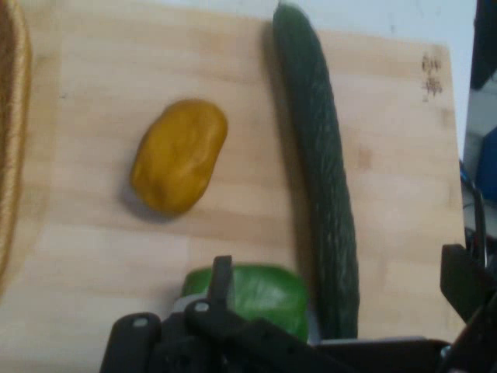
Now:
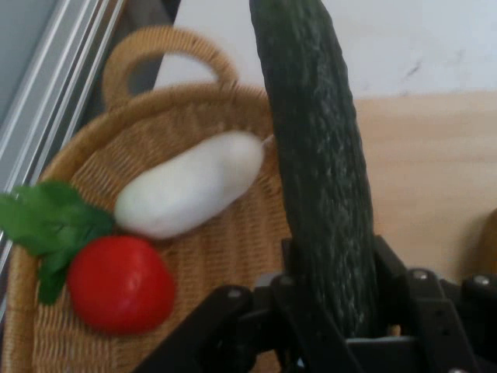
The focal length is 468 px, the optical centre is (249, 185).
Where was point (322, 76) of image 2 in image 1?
out of view
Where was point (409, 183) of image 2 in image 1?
[109, 81]
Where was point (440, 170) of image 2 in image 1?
[141, 74]
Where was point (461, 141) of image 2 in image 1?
[168, 51]
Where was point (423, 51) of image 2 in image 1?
out of view
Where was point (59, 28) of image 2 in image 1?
out of view
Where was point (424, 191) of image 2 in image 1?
[121, 90]
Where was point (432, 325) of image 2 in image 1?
on the gripper
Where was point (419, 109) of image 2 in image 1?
[139, 16]
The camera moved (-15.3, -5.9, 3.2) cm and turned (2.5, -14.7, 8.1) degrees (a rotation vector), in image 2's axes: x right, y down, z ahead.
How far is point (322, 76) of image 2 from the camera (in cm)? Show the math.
In image 1: out of view, so can't triangulate
Depth by eye ≈ 14.6 cm
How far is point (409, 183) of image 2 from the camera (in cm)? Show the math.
In image 1: (109, 81)
Lens distortion: small
With the camera's turn undone = (109, 81) rotated by (-2.5, 14.7, -8.1) degrees = (222, 118)
Disparity in x = 222 - 409 = -187 px
Pixels from centre = 222 - 249 = -27 px
Depth = (focal length · move right - pixels from centre · move ahead) / disparity = (468 · (-15.3) - (-27) · 3.2) / (-187) = (-7160.4 - (-86.4)) / (-187) = -7074 / (-187) = 37.8 cm
